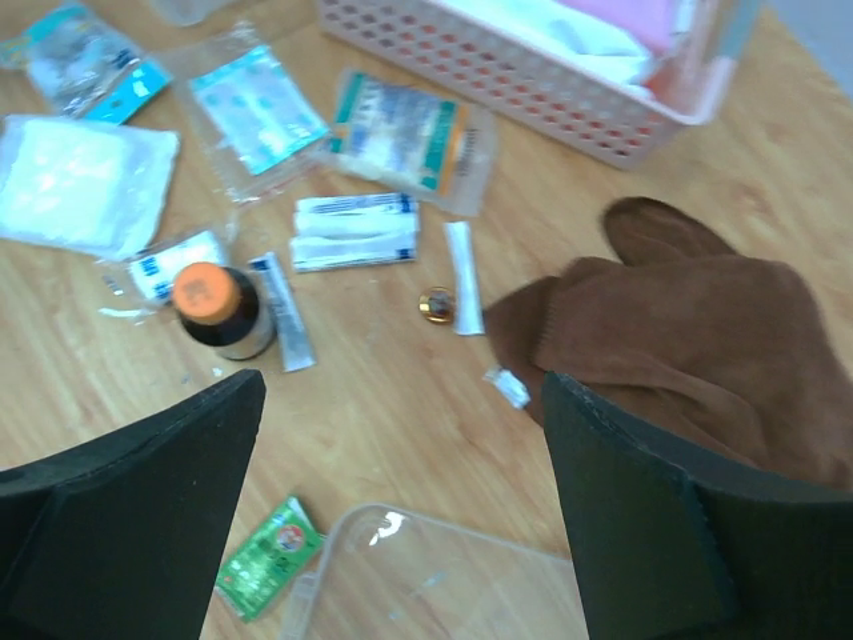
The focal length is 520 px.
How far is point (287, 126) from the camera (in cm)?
38.0
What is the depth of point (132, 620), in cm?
8.6
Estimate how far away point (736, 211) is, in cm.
41.4
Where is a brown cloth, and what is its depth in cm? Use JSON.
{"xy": [693, 347], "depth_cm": 35.6}
